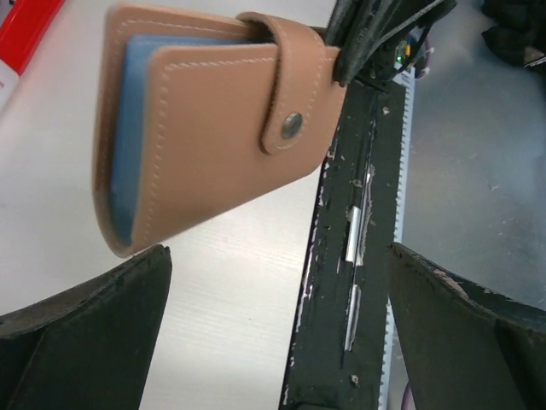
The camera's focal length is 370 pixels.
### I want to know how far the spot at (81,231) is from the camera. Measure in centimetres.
32.2 centimeters

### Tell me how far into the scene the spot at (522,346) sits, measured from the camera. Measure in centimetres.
6.4 centimeters

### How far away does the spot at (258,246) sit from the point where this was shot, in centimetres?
38.9 centimeters

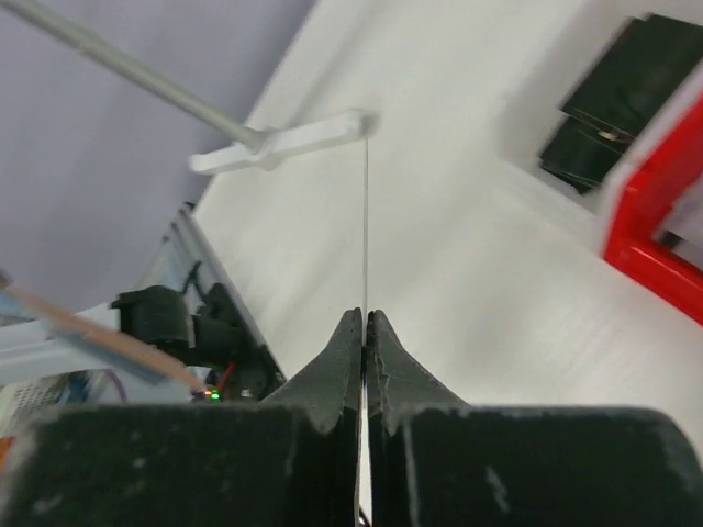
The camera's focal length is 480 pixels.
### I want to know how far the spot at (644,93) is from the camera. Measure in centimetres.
33.4 centimeters

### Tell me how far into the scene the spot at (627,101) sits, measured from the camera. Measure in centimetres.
34.1 centimeters

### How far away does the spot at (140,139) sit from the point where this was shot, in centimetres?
73.7 centimeters

